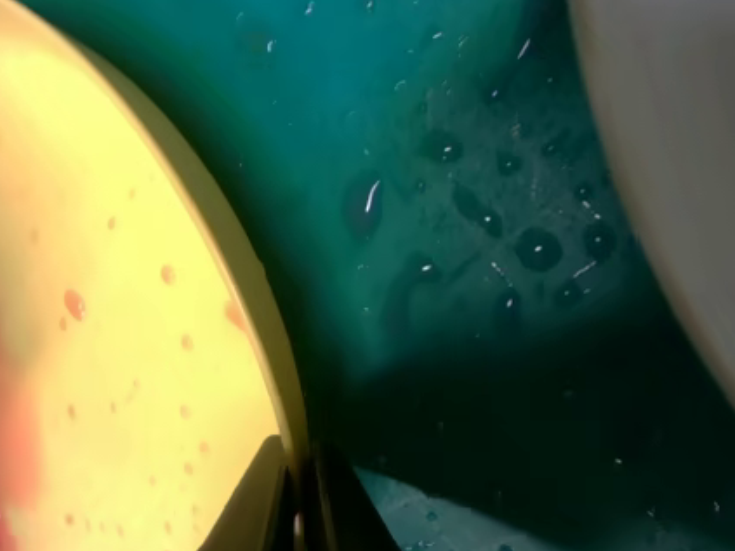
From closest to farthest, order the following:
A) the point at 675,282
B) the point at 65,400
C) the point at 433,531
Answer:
the point at 675,282 → the point at 433,531 → the point at 65,400

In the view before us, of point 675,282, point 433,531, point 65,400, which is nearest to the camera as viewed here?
point 675,282

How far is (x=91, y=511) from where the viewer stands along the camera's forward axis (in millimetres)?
131

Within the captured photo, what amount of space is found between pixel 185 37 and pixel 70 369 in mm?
78

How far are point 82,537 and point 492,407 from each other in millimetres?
110

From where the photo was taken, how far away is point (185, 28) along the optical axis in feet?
0.325

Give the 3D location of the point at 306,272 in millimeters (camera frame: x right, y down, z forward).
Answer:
(-11, -1, 100)

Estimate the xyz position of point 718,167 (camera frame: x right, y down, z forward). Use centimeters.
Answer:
(4.3, -1.3, 7.5)

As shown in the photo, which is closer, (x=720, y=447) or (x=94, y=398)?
(x=720, y=447)

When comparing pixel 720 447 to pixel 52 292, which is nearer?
pixel 720 447

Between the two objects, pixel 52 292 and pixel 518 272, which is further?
pixel 52 292

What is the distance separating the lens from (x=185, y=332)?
10.6 cm

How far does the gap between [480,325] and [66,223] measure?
0.086 meters

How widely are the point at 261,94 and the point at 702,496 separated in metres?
0.090

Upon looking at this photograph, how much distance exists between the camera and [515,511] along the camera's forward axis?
0.095m

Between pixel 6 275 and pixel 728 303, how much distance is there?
140mm

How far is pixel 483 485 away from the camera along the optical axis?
0.096 metres

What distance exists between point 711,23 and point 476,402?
6.0cm

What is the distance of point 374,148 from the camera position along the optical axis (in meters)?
0.091

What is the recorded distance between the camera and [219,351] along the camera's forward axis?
103 mm

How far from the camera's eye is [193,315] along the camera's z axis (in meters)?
0.104

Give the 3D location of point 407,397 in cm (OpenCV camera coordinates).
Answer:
(0.6, 2.1, 9.8)

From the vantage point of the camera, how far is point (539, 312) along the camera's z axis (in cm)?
8.7
